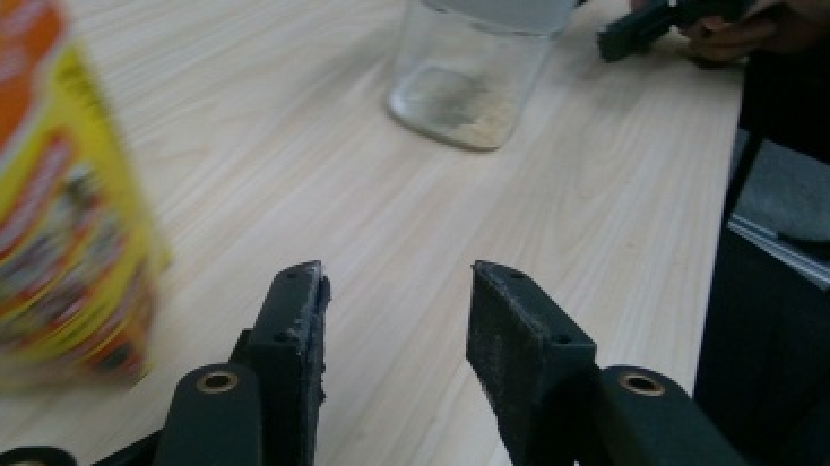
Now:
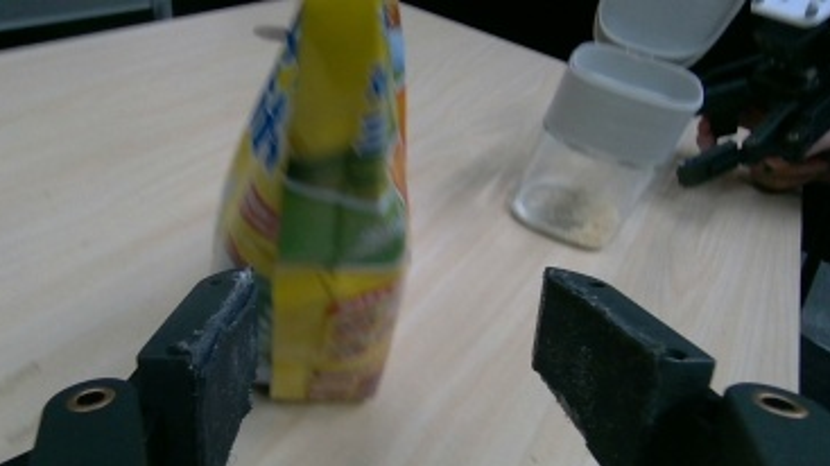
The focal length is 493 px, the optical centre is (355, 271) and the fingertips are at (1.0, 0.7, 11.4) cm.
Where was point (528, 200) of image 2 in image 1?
[409, 92]
